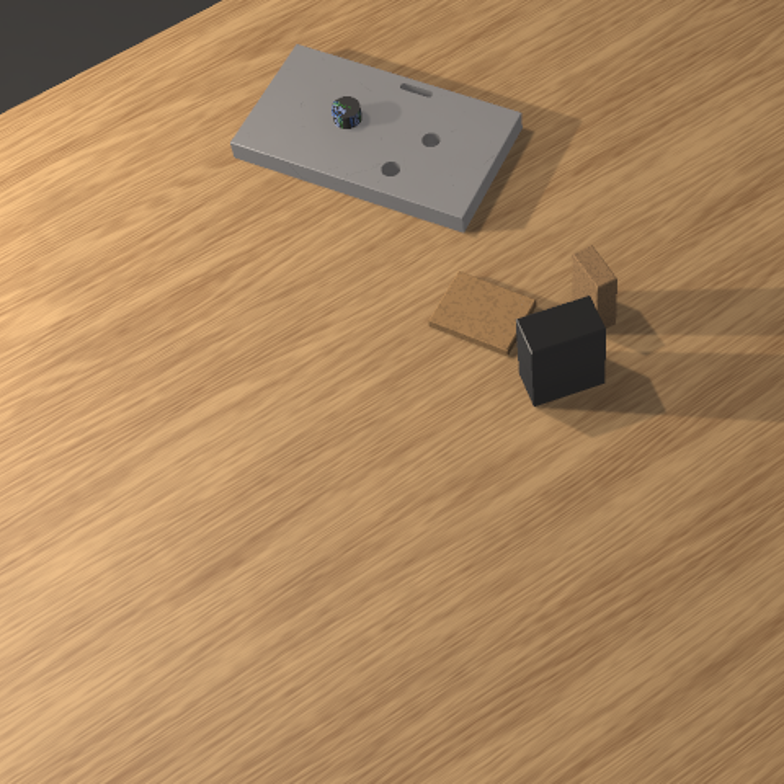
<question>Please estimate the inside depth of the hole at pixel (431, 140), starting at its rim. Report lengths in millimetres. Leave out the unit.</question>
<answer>12</answer>
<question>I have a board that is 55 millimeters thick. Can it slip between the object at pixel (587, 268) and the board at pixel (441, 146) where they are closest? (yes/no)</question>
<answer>Yes</answer>
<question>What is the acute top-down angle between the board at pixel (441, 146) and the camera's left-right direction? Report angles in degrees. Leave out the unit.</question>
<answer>26</answer>
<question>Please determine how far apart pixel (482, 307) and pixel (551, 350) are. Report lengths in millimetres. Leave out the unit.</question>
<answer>98</answer>
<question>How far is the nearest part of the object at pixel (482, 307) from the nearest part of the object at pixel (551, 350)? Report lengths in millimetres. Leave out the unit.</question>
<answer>15</answer>
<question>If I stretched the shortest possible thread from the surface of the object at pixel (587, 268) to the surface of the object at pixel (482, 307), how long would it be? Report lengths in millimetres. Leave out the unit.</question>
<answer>24</answer>
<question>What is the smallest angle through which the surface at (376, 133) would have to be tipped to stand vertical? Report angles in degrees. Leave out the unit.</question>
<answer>90</answer>
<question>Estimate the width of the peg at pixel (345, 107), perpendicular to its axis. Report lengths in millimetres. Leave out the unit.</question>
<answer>21</answer>
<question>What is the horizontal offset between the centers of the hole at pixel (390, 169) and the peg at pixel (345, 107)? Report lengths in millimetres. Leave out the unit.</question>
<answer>58</answer>
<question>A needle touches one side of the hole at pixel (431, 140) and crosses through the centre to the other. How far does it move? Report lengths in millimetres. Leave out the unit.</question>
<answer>13</answer>
